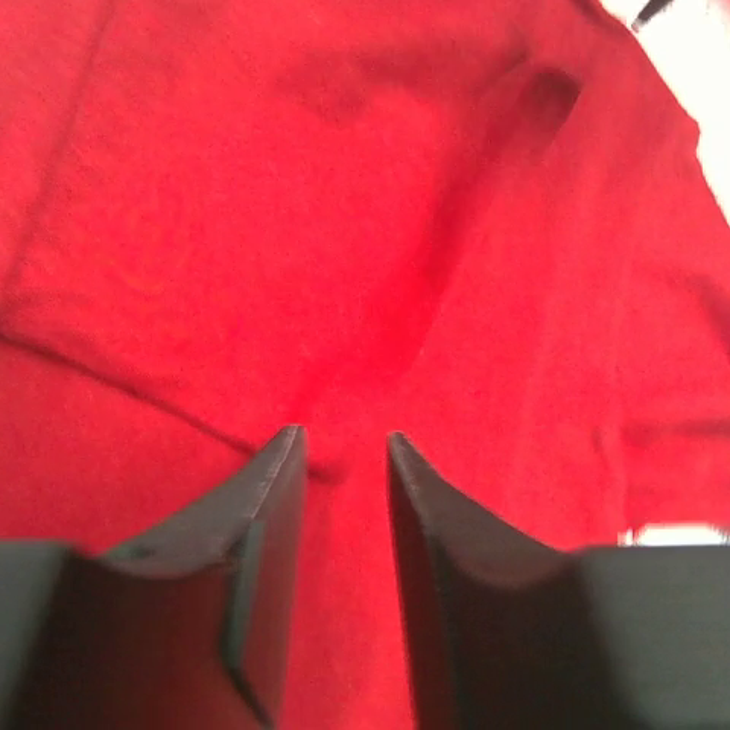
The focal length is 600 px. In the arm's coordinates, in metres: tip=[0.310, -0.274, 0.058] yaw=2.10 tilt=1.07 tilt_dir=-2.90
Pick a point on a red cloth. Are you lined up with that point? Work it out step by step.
Red cloth: at (356, 221)
Spot straight below the gripper: (285, 442)
Offset right in the image ~ 0.024 m
Offset up in the image ~ 0.075 m
Image right, in the arm's axes = (cos(yaw), sin(yaw)) = (cos(2.10), sin(2.10)) = (-0.505, 0.863)
Image up, in the arm's axes = (-sin(yaw), cos(yaw)) = (-0.863, -0.505)
Move = offset right * image right + offset up * image up = 0.024 * (-0.505, 0.863) + 0.075 * (-0.863, -0.505) = (-0.077, -0.017) m
New position = tip + move = (0.310, -0.274) + (-0.077, -0.017) = (0.233, -0.291) m
Distance to move = sqrt((-0.077)**2 + (-0.017)**2) = 0.079 m
Lined up (within 0.02 m)? 0.079 >= 0.02, so no
